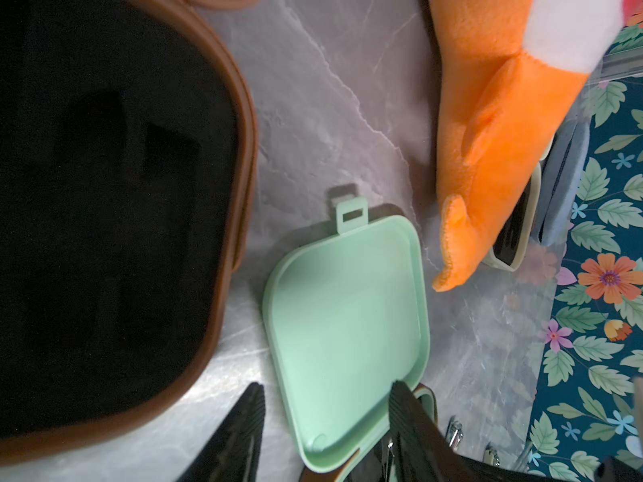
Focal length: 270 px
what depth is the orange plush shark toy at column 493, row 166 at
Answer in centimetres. 13.5
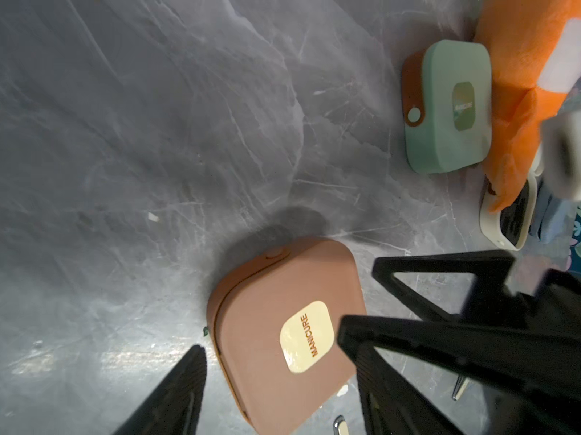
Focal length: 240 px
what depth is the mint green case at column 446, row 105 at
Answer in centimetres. 22.0
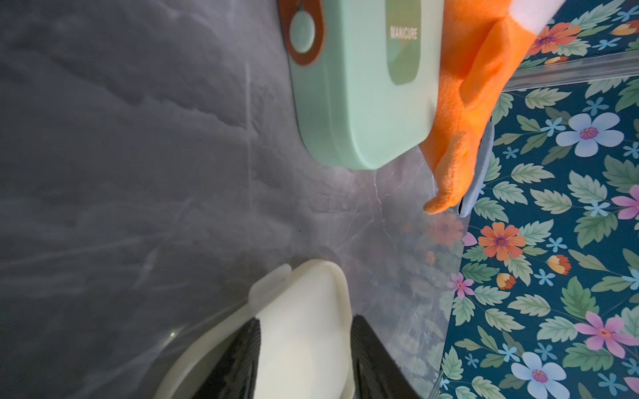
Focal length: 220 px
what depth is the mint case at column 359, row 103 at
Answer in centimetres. 8.6
